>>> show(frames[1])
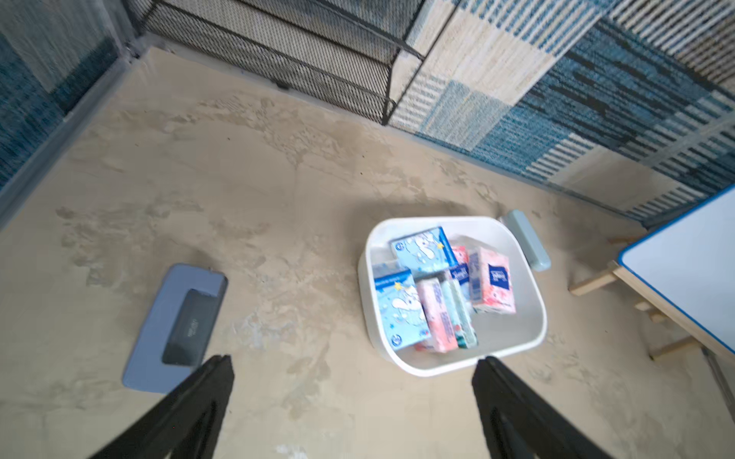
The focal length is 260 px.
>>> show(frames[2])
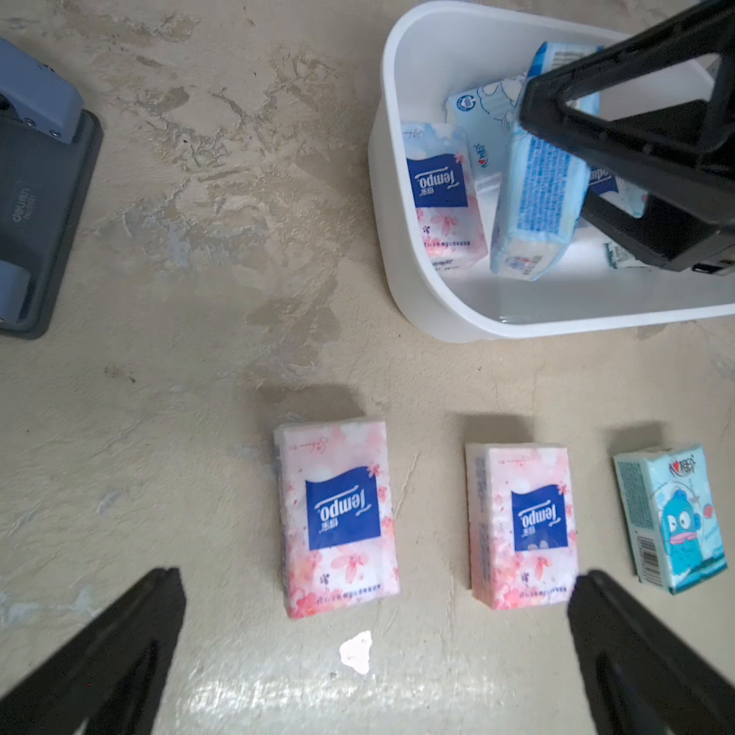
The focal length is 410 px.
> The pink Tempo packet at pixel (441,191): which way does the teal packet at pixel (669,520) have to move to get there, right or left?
Left.
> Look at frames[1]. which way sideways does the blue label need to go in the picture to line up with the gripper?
Left.
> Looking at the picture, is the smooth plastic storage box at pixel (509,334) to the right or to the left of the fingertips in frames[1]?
Right.
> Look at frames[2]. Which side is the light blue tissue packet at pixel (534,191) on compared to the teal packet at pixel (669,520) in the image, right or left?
Left.
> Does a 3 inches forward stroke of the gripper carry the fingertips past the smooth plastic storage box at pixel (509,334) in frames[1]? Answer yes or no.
No.
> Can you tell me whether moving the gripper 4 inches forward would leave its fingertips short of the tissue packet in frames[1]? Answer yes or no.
Yes.
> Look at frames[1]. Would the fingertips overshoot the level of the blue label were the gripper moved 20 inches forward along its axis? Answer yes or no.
Yes.
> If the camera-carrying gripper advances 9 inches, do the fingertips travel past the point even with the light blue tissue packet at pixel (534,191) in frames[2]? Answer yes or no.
Yes.
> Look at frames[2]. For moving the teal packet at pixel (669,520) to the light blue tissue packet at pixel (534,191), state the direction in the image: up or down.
Up.
